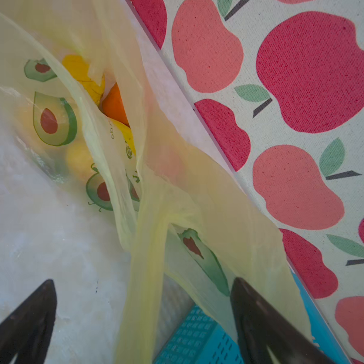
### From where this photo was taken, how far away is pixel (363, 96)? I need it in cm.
36.1 centimetres

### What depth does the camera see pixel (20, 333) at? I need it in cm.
6.1 centimetres

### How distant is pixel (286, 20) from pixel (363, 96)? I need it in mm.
161 millimetres

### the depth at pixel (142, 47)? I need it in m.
0.424 metres

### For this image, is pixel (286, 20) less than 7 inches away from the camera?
no

